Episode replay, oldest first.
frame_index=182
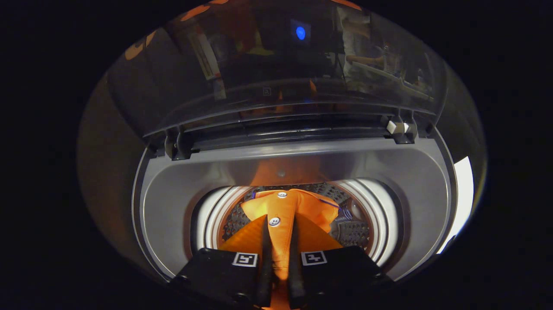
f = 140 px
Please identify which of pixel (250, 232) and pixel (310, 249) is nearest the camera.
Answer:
pixel (310, 249)
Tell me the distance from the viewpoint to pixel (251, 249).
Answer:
3 inches
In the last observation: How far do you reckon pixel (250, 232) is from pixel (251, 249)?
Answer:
1 inch
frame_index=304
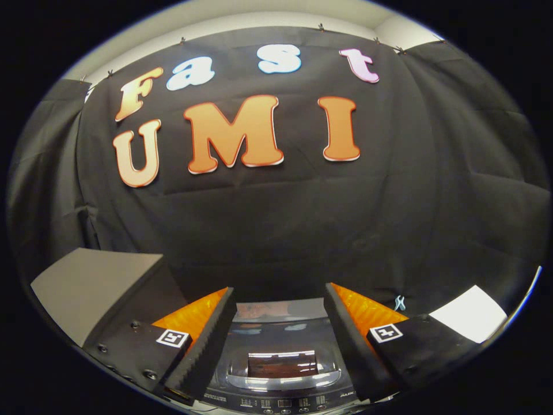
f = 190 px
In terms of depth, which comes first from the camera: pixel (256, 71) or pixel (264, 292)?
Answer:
pixel (256, 71)
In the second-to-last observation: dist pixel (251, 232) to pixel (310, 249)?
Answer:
2 inches
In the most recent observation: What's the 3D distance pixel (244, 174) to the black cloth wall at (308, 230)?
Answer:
15 inches
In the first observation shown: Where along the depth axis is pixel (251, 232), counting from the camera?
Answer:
4 inches
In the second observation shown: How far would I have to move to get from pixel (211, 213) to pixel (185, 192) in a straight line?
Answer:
6 inches
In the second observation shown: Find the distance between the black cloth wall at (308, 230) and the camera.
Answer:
30 inches
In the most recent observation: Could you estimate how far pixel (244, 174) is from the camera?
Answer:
28 inches
